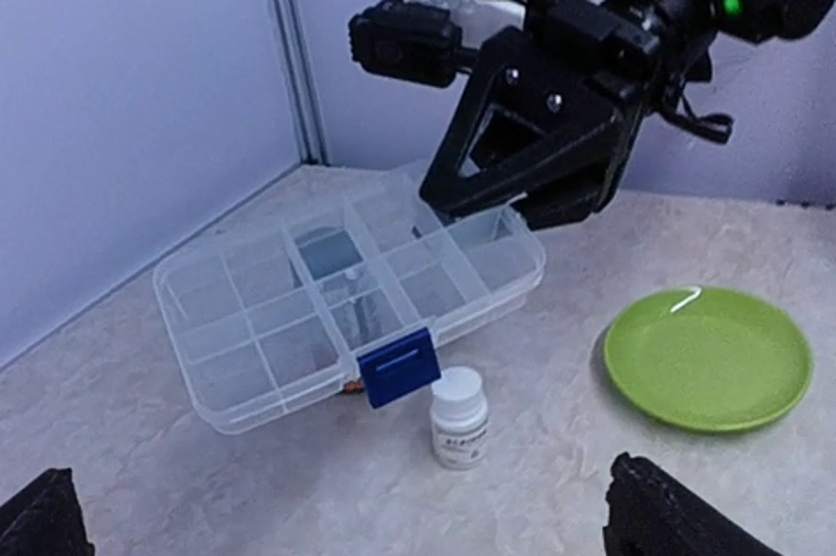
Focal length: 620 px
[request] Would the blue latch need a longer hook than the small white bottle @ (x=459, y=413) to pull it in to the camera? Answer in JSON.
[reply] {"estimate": "no"}
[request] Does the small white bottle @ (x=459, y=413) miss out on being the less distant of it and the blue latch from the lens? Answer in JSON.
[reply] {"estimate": "yes"}
